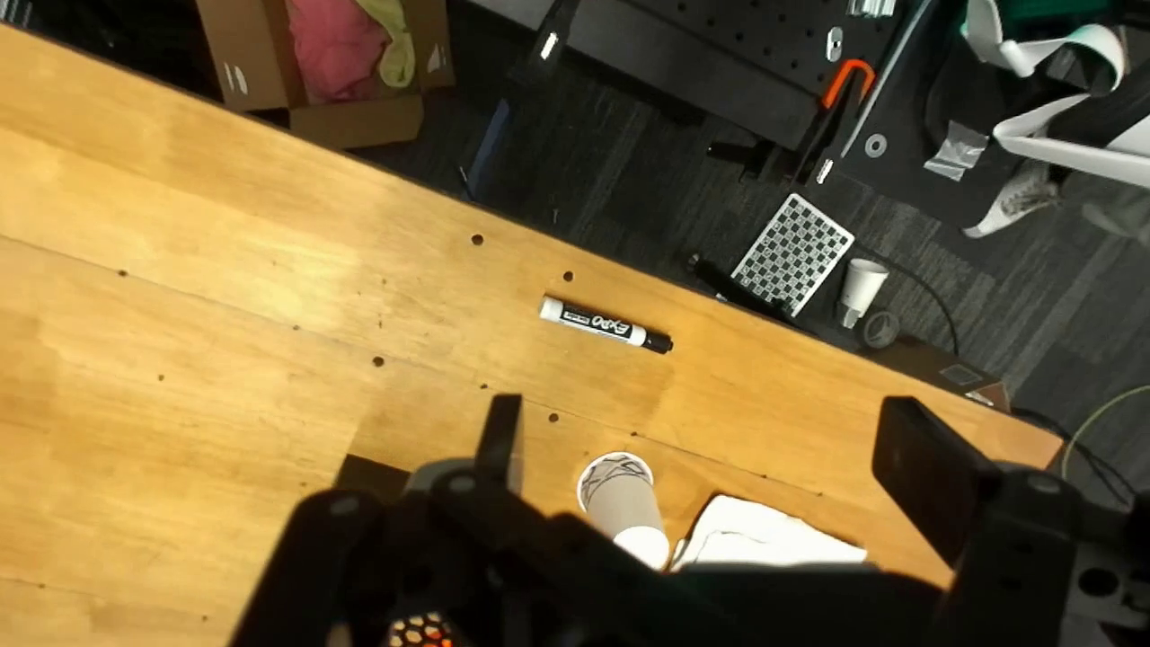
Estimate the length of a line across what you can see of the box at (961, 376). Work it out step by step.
Actual size ≈ 28.5 cm
Edges: (887, 347), (1007, 394)
Size in pixels = √((1007 - 887)² + (394 - 347)²) = 129 px
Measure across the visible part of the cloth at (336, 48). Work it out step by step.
Actual size ≈ 14.8 cm
Edges: (295, 51), (383, 46)
Size in pixels = √((383 - 295)² + (51 - 46)²) = 88 px
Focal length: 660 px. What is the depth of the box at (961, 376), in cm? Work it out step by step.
Distance from the camera = focal length · actual size / size in pixels = 660 · 28.5 / 129 = 145.8 cm
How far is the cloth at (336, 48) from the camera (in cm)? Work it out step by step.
Distance from the camera = focal length · actual size / size in pixels = 660 · 14.8 / 88 = 111.0 cm
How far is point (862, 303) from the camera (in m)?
1.497
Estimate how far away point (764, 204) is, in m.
1.428
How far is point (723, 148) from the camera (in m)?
0.703
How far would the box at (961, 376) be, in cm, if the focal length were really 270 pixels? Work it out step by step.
Distance from the camera = focal length · actual size / size in pixels = 270 · 28.5 / 129 = 59.7 cm
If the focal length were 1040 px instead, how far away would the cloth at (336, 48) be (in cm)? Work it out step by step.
Distance from the camera = focal length · actual size / size in pixels = 1040 · 14.8 / 88 = 174.9 cm
